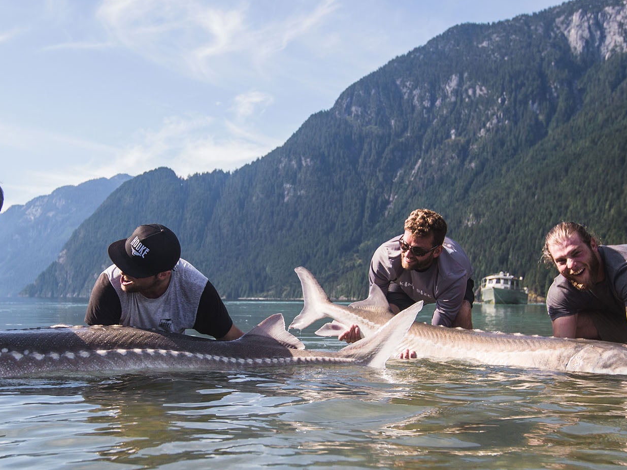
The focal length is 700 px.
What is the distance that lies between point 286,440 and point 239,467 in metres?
0.60

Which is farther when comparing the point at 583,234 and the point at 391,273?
the point at 391,273

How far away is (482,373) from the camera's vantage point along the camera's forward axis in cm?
717

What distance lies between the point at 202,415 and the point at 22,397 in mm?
1536

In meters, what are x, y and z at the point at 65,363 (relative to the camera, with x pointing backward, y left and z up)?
(-5.96, 2.18, -1.13)

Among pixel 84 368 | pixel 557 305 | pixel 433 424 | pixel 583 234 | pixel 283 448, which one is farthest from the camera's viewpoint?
pixel 557 305

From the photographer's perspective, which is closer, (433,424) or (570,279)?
(433,424)

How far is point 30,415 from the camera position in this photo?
4.22 meters

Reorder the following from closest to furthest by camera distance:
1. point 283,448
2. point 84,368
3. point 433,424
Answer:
point 283,448
point 433,424
point 84,368

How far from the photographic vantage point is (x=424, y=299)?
910 cm

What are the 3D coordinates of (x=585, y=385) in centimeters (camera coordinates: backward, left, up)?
(-620, -231, -129)

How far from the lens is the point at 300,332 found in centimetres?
1839

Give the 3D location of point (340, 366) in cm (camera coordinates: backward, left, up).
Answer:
(-683, -26, -127)

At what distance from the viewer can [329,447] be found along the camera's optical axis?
336 cm

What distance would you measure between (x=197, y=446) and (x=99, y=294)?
3399mm

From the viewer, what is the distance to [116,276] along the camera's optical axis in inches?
247

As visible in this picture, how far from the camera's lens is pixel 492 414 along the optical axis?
4.47m

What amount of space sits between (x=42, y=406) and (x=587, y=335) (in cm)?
658

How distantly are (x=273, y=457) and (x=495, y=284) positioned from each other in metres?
77.7

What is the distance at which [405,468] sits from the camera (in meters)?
2.96

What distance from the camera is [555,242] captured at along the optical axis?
7091 millimetres

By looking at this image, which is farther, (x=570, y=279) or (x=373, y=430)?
(x=570, y=279)

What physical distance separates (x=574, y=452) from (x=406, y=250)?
4813 millimetres
